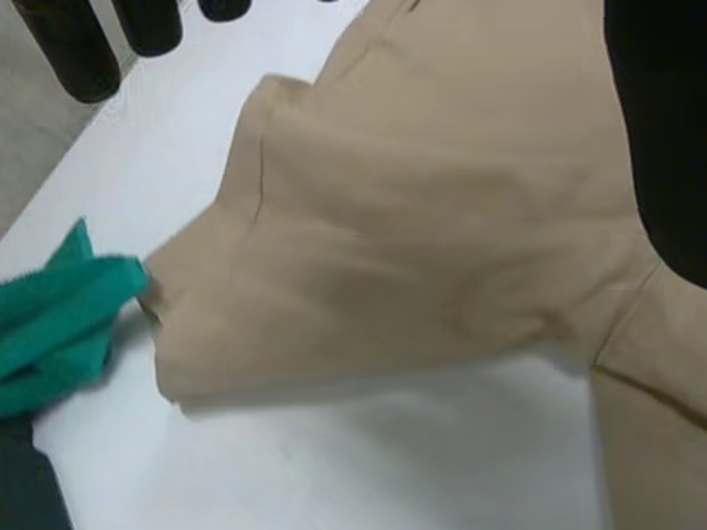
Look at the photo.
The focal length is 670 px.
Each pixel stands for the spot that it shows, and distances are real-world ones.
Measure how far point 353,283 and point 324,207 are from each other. around 2.0 inches
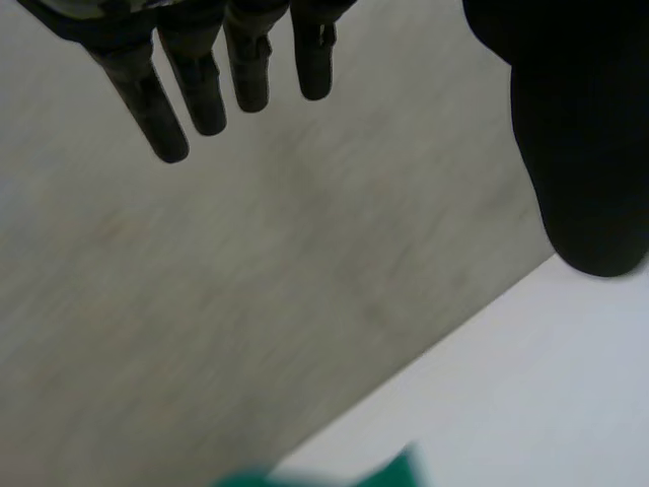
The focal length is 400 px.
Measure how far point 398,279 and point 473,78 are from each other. around 16.8 inches
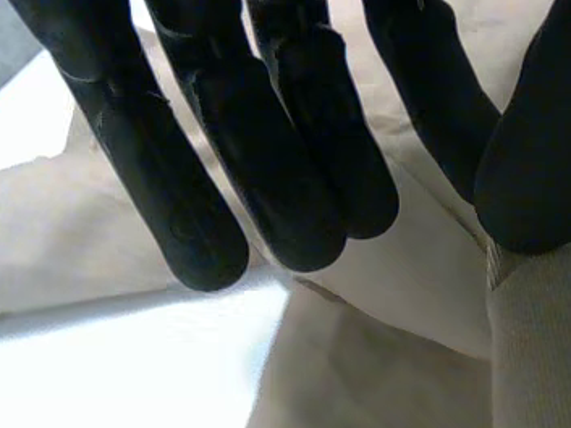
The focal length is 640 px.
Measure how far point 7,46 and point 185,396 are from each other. around 25.5 inches
